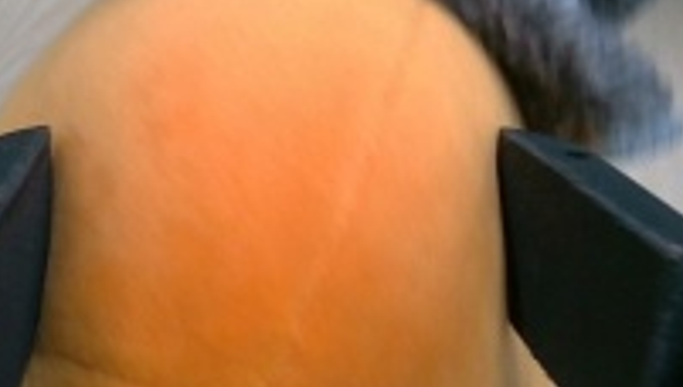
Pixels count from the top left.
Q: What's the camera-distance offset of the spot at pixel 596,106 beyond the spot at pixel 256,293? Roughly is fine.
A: 37 millimetres.
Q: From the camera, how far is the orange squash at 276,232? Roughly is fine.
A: 82 millimetres.
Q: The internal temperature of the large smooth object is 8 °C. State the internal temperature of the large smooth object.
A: The internal temperature of the large smooth object is 8 °C.
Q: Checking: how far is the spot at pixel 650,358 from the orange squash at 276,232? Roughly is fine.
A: 37 millimetres.
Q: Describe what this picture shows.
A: A close-up, slightly blurry view of a smooth, rounded orange object between two black gripper jaws, with a dark greyish fuzzy-looking item behind it at the upper right.
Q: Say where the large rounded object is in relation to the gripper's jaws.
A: Between the two jaws
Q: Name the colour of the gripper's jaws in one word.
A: Black
